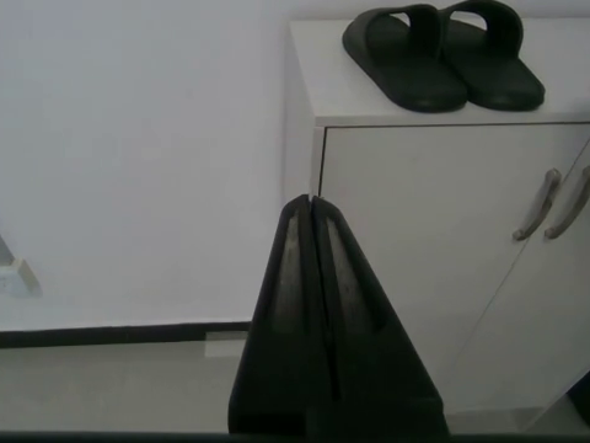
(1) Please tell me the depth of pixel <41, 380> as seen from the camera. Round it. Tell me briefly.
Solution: About 30 inches from the camera.
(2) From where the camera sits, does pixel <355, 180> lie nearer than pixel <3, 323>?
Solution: Yes
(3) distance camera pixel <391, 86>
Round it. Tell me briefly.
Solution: Roughly 12 inches.
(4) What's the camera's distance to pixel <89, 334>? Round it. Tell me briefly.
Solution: 31 inches.
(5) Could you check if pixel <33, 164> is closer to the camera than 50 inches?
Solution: Yes
